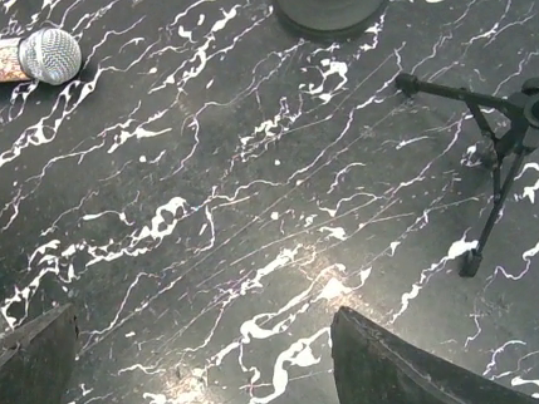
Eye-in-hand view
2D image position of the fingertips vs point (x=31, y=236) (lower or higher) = lower
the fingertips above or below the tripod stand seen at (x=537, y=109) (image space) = below
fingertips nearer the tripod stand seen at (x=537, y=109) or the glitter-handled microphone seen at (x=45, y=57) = the tripod stand
